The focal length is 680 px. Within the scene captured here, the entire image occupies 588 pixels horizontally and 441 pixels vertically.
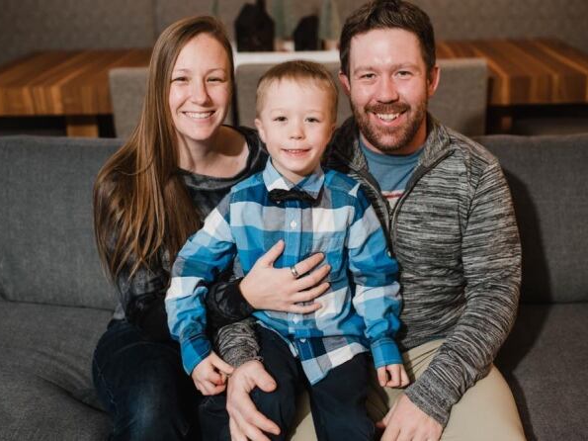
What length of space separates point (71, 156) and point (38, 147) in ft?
0.34

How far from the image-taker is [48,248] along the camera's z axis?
180cm

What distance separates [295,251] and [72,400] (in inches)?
23.7

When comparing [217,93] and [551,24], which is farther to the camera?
[551,24]

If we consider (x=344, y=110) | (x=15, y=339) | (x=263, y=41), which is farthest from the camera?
(x=263, y=41)

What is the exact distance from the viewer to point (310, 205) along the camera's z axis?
53.0 inches

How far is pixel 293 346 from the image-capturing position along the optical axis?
4.49 ft

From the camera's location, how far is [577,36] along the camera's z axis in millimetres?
4005

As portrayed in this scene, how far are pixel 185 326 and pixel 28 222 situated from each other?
0.71 metres

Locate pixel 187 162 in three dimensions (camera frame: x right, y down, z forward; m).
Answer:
(-0.24, -0.13, 1.55)

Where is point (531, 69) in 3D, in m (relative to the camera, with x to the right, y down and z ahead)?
(0.96, -0.61, 2.78)

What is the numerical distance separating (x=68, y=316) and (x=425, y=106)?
1.05 meters

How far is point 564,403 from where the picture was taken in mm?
1433

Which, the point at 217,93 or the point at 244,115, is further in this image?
the point at 244,115

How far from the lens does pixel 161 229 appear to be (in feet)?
4.77

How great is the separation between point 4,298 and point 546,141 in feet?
4.95

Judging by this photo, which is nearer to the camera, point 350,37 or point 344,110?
point 350,37

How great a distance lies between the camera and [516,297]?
1.44m

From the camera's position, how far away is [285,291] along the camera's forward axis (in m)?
1.30

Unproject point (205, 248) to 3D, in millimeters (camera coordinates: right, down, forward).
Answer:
(-178, 56, 1368)

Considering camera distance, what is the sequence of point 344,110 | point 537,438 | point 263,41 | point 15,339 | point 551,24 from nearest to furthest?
1. point 537,438
2. point 15,339
3. point 344,110
4. point 263,41
5. point 551,24

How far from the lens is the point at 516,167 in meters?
1.77

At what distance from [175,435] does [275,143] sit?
0.59 meters
